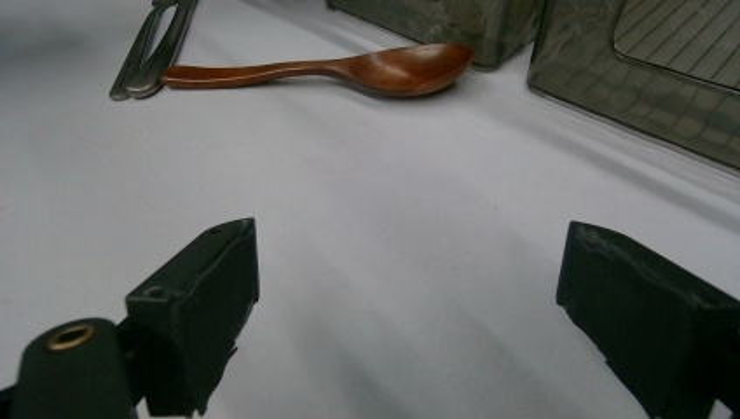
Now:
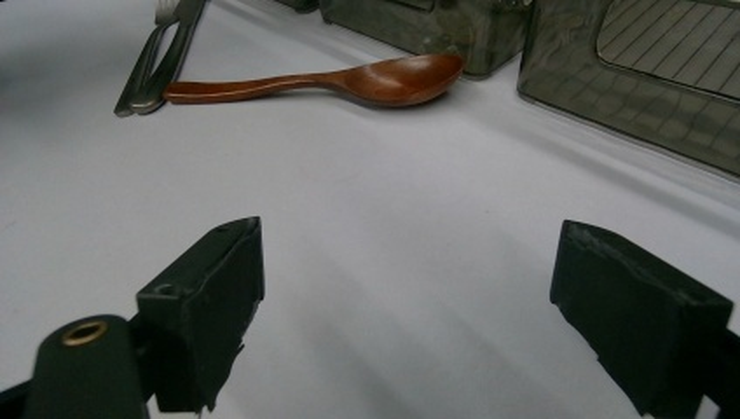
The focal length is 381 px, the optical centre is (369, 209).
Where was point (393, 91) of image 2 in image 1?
[399, 81]
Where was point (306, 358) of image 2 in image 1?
[307, 356]
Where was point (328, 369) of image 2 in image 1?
[330, 367]
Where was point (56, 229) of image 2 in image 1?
[48, 216]
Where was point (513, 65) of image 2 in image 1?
[524, 56]
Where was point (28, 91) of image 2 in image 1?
[20, 72]
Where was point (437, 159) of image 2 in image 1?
[443, 152]
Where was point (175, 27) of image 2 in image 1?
[173, 9]
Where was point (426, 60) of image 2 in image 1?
[434, 49]
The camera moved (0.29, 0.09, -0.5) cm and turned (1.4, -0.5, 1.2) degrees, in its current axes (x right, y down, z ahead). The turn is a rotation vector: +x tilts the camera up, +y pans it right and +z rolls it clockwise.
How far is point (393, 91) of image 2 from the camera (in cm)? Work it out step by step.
Match in image 1: (399, 81)
Lens distortion: small
With the camera's turn undone = (399, 81) rotated by (-1.4, 0.5, -1.2) degrees = (400, 91)
Disparity in x = 400 − 393 = 7 px, too small to triangulate
Depth by eye ≈ 20.0 cm
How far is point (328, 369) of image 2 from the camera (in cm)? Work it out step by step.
Match in image 1: (330, 367)
Lens distortion: small
With the camera's turn undone = (330, 367) rotated by (-1.4, 0.5, -1.2) degrees = (336, 379)
Disparity in y = 379 − 369 = 10 px
Pixels from centre = 379 − 209 = 170 px
Depth = (focal length × move down − pixels from centre × move ahead) ÷ disparity = (381 × 0.09 − 170 × (-0.5)) ÷ 10 = (34.29 − (-85)) ÷ 10 = 119.29 ÷ 10 = 11.9 cm
